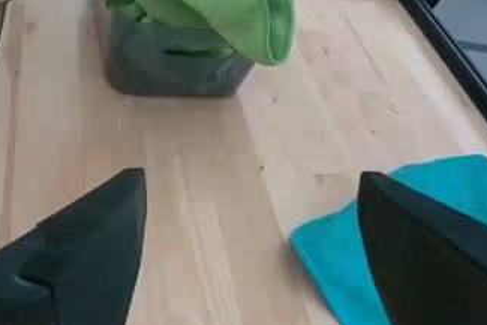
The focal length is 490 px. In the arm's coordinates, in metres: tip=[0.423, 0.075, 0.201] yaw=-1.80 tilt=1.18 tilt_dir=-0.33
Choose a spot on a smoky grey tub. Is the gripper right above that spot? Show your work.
Smoky grey tub: at (176, 63)
Spot straight below the gripper: below the image
Error right in the image ≈ -0.002 m
Error up in the image ≈ 0.229 m
Image right, in the arm's axes = (cos(yaw), sin(yaw)) = (cos(-1.80), sin(-1.80)) = (-0.227, -0.974)
Image up, in the arm's axes = (-sin(yaw), cos(yaw)) = (0.974, -0.227)
Move = error right · image right + error up · image up = -0.002 · (-0.227, -0.974) + 0.229 · (0.974, -0.227) = (0.224, -0.050) m
Target = tip + move = (0.423, 0.075) + (0.224, -0.050) = (0.647, 0.025) m
Length of the move = √(0.224² + (-0.050)²) = 0.230 m
Lined up (within 0.02 m)? 0.230 ≥ 0.02, so no
